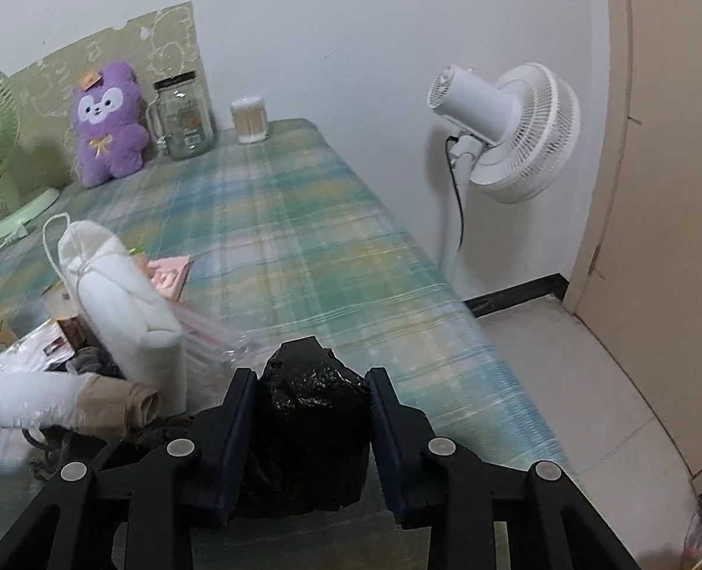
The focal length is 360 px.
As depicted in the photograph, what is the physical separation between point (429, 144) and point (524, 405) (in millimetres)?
710

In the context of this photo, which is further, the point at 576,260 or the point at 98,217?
the point at 576,260

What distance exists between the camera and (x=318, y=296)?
0.23 meters

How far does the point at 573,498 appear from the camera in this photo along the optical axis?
5.7cm

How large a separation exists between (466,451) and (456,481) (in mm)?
11

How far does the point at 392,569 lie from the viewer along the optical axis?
0.339 feet

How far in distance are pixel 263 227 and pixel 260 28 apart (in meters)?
0.47

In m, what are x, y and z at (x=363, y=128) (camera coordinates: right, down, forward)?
(0.032, -0.320, 0.693)

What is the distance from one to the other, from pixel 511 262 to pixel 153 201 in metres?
1.02

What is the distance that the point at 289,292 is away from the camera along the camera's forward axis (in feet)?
0.76

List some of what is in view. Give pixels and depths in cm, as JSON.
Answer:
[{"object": "white drawstring pouch", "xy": [120, 289], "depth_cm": 12.3}, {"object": "white fan", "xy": [513, 131], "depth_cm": 54.7}]

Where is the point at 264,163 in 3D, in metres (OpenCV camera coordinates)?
(-0.110, -0.159, 0.441)

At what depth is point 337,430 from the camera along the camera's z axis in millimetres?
99

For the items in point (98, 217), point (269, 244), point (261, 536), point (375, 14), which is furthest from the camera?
point (375, 14)

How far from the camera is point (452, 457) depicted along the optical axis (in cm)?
7.3

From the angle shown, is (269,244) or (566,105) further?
(566,105)

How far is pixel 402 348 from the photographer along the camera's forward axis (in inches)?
7.45

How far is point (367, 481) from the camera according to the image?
13.4 cm
